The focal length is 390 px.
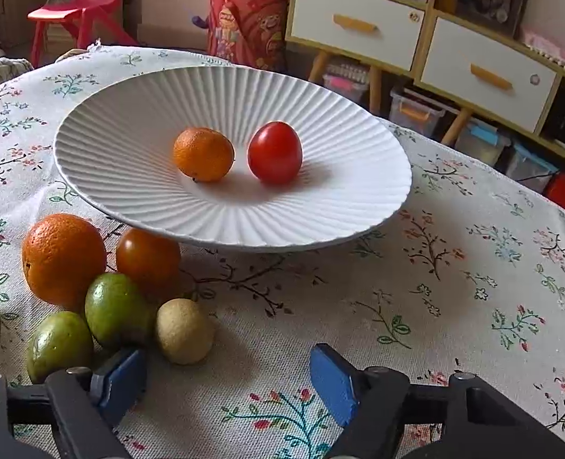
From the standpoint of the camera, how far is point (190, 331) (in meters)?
0.14

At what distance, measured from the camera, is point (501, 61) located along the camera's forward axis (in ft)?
2.79

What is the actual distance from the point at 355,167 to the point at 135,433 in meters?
0.19

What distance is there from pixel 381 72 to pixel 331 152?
3.048 ft

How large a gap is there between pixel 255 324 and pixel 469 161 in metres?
0.29

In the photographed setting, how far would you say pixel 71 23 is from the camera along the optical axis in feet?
3.96

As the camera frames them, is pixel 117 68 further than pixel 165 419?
Yes

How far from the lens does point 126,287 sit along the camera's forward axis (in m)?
0.14

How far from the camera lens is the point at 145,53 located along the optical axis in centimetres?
37.1

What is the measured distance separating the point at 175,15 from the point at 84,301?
1.60m

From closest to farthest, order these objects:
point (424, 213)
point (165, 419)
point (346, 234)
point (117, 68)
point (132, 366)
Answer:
point (132, 366), point (165, 419), point (346, 234), point (424, 213), point (117, 68)

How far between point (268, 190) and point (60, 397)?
0.18 metres

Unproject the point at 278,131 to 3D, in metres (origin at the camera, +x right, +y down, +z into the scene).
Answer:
(-0.001, -0.058, 0.231)

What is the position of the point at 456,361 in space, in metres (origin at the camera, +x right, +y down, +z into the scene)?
(0.089, 0.063, 0.176)

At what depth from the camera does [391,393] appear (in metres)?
0.08

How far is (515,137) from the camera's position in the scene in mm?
1007

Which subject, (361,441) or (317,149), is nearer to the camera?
(361,441)

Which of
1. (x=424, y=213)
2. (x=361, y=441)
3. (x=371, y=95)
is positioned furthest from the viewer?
(x=371, y=95)

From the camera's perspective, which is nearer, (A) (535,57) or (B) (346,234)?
(B) (346,234)

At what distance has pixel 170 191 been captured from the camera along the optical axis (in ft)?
0.69

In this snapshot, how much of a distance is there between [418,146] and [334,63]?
0.87m

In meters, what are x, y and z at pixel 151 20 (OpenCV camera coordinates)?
(-0.529, -0.915, 1.460)

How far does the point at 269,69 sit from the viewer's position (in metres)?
1.21
